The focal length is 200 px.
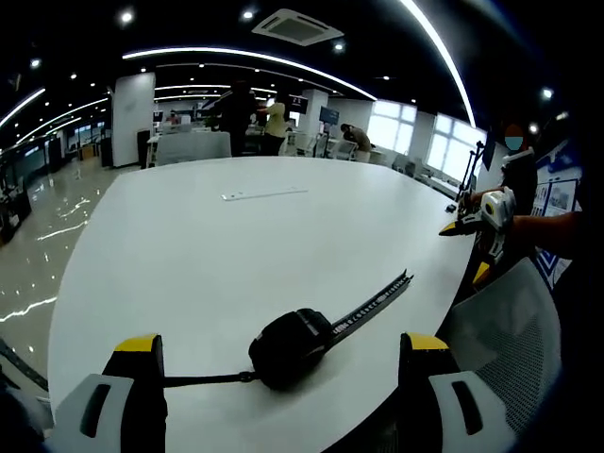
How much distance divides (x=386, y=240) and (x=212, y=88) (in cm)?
774.0

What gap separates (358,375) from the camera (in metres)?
0.196

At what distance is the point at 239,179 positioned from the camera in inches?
28.54

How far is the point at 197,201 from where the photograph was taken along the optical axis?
52.9cm

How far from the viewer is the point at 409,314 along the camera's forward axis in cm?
28.4

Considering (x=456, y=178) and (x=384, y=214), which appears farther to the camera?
(x=456, y=178)

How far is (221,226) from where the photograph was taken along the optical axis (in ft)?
1.417

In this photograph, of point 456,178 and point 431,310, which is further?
point 456,178

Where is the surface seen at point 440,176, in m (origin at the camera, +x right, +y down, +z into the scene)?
(4.159, -1.753, 4.227)

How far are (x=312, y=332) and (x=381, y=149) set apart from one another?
257.91 inches

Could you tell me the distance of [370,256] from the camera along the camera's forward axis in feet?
1.367

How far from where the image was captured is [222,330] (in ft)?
0.751

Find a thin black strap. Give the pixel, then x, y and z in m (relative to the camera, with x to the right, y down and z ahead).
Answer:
(203, 380), at (-0.097, 0.157, 0.166)

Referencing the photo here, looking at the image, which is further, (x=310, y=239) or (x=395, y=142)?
(x=395, y=142)

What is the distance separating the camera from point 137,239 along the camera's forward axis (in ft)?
1.131

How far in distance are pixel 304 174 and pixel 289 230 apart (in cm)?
55.3

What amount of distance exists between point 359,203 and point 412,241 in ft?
0.830

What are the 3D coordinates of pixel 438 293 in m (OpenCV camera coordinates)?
(0.316, 0.116, 0.333)
